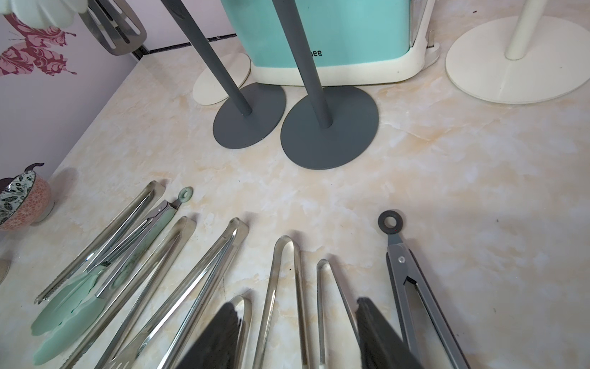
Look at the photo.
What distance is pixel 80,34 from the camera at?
Looking through the camera, pixel 80,34 is about 635 mm away.
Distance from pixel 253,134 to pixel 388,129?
The distance separating pixel 388,129 and pixel 253,134 is roughly 203 mm.
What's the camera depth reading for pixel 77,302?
The camera is separated from pixel 77,302 by 354 mm.
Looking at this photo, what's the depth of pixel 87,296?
From where the picture was taken, pixel 87,296 is about 359 mm away.
